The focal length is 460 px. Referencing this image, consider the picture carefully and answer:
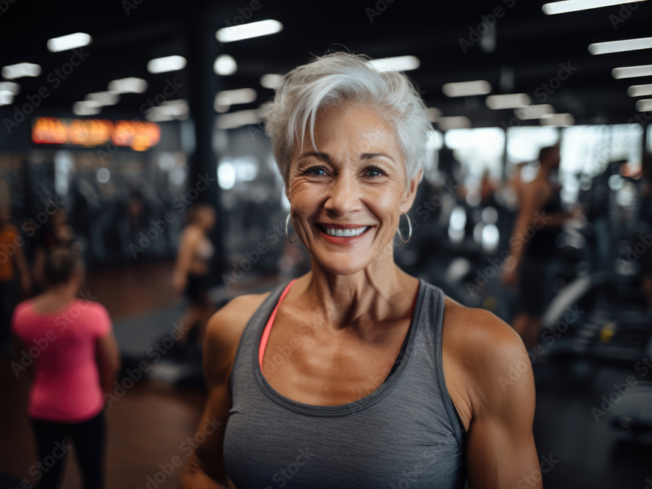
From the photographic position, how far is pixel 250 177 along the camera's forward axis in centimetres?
1452

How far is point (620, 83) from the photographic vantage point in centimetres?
721

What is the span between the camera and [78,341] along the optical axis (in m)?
2.12

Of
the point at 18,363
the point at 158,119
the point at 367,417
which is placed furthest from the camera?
the point at 158,119

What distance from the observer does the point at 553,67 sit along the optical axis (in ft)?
23.4

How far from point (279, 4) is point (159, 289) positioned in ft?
16.7

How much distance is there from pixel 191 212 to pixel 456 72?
541 centimetres

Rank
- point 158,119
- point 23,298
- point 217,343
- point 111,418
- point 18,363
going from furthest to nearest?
point 158,119 > point 23,298 > point 111,418 > point 18,363 > point 217,343

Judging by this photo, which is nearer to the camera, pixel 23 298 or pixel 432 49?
pixel 23 298

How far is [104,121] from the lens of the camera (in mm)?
11088

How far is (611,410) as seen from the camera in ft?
10.0

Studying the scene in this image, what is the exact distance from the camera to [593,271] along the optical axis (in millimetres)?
4732

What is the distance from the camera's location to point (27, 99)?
398 inches

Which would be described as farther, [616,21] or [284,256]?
[284,256]

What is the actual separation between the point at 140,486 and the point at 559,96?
8.75 metres

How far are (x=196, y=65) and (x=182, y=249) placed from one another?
173 cm

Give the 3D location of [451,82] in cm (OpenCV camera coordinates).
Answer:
(224, -290, 823)

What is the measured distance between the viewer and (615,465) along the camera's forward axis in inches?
106

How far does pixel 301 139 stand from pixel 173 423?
3056 millimetres

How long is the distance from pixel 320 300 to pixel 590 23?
215 inches

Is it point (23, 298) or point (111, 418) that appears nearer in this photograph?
point (111, 418)

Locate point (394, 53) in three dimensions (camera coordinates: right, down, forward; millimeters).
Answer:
(943, -2618, 6300)

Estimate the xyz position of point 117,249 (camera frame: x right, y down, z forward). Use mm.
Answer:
(-4597, 113, 10251)
